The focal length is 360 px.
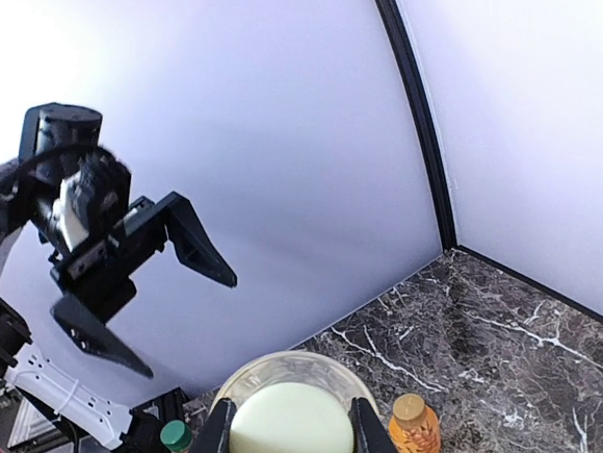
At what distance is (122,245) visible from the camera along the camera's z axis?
0.232 meters

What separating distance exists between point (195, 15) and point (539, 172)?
0.632m

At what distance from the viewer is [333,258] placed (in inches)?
28.99

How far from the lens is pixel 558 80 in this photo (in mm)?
395

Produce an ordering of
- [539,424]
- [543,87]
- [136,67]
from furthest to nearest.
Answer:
[136,67]
[543,87]
[539,424]

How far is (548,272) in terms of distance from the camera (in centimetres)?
57.1

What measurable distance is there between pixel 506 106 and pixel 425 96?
0.208 metres

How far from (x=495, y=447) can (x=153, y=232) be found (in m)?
0.487

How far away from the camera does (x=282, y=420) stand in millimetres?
81

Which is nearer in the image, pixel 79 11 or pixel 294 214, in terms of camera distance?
pixel 79 11

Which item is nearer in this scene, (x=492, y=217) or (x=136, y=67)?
(x=136, y=67)

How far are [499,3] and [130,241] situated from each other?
1.904ft

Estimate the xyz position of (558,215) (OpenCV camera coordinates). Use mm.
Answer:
(441, -22, 502)

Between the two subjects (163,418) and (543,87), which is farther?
(163,418)

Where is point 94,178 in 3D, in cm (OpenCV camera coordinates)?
(-11.6, -2.7, 17.5)

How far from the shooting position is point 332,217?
70.7cm

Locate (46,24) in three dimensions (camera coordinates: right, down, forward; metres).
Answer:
(-0.410, -0.331, 0.410)

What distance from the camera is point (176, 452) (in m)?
0.369

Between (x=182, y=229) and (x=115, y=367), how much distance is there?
0.546 meters

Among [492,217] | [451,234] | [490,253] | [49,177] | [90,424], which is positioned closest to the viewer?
[49,177]

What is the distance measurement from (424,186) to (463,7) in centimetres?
40.8

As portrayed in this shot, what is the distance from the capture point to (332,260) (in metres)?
0.736

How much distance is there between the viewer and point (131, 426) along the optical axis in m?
0.429
